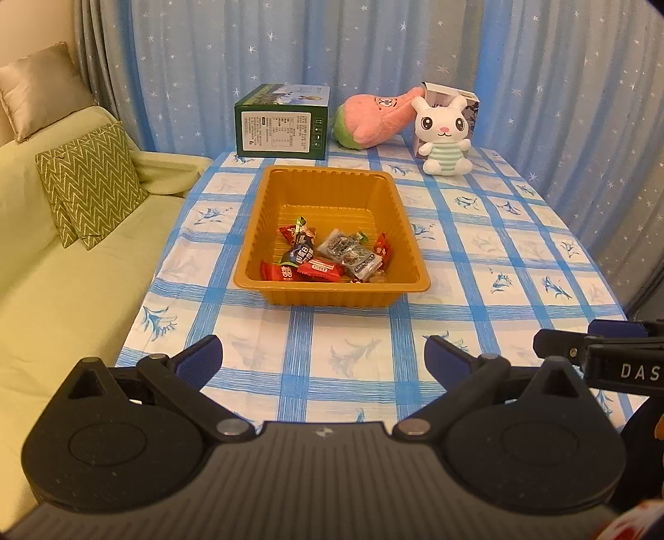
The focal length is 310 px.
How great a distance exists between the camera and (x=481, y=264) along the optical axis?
0.45m

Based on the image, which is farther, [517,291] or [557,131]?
[557,131]

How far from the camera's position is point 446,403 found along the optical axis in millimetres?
67

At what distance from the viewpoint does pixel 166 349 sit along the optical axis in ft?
1.03

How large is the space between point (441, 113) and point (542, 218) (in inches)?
12.94

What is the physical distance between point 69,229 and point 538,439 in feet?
4.31

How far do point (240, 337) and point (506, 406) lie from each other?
1.037 feet

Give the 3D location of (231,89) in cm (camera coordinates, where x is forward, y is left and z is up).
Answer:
(97.2, 33.7, 63.3)

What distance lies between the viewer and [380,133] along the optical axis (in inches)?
26.77

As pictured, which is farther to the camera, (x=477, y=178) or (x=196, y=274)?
(x=477, y=178)

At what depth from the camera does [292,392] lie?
29.7 centimetres

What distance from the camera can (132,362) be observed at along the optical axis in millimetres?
295

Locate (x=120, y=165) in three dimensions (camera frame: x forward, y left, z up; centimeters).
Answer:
(97.6, 79.3, 38.0)

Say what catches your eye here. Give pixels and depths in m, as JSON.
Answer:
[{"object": "pink plush", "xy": [374, 120], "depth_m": 0.655}, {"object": "green carton", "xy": [282, 124], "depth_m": 0.616}, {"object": "red bar", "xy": [320, 268], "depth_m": 0.373}, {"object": "grey packet", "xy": [349, 251], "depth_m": 0.413}, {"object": "white rabbit plush", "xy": [444, 137], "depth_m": 0.599}, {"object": "orange plastic tray", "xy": [332, 178], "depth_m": 0.508}]

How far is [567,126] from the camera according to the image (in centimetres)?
67.8

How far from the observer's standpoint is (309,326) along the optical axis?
358mm

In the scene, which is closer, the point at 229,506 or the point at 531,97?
the point at 229,506

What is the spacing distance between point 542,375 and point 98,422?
0.12 metres
